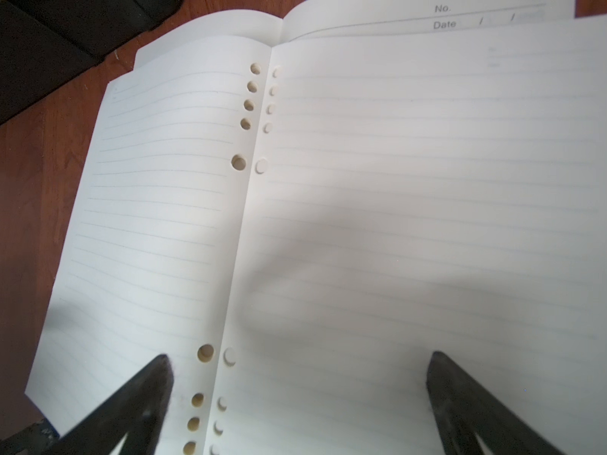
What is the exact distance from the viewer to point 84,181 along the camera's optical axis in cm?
19.5

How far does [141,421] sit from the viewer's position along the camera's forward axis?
0.08m

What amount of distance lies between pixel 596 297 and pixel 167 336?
18.0cm

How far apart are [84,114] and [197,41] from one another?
135 mm

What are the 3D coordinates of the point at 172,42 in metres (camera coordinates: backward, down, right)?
(-0.176, -0.120, -0.092)

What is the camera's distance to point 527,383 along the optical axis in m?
0.09

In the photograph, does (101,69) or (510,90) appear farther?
(101,69)

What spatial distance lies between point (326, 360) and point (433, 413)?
1.70 inches

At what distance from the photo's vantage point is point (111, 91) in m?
0.20

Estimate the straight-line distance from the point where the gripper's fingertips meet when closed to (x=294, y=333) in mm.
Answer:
24

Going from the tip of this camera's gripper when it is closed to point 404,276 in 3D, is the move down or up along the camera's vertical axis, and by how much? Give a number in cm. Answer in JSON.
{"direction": "up", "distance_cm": 3.0}

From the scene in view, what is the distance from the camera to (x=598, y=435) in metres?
0.09

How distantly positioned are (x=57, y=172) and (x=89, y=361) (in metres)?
0.16

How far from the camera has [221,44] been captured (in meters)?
0.14

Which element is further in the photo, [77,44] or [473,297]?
[77,44]

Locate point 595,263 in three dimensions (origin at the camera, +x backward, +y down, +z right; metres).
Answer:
(-0.091, 0.012, 0.103)

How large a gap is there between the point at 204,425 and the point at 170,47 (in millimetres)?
217

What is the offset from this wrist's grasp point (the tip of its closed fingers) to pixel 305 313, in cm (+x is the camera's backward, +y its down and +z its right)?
(-2.2, -1.3, 0.1)

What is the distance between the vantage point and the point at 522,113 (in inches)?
4.01

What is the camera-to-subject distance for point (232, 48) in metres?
0.14

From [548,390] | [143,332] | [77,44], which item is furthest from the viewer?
[77,44]

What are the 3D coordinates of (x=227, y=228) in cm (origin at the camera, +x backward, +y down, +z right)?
(-13.5, 0.1, -4.0)

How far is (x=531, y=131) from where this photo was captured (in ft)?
0.33

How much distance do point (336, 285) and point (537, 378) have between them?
76 mm

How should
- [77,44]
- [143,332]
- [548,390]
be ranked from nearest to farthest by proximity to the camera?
[548,390], [143,332], [77,44]

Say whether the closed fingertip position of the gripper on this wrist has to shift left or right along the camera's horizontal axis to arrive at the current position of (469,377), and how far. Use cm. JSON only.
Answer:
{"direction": "right", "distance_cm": 5.2}

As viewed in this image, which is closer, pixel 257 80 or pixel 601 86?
pixel 601 86
